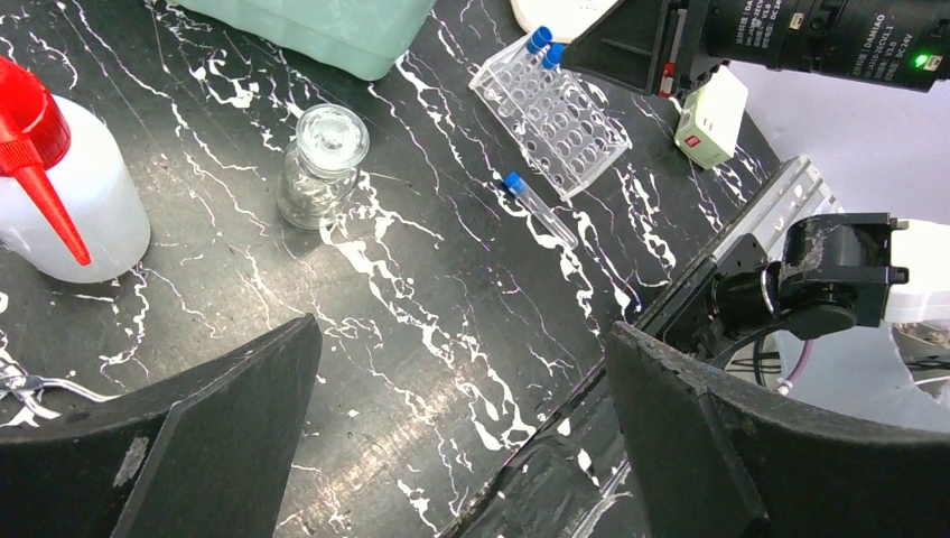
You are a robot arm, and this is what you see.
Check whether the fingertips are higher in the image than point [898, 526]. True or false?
True.
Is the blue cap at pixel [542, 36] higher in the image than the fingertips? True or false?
True.
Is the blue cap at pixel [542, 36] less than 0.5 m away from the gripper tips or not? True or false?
True.
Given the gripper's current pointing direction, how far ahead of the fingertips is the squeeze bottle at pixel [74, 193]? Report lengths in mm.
62 mm.
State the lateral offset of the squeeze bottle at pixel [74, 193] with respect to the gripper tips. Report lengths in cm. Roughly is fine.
15 cm left.
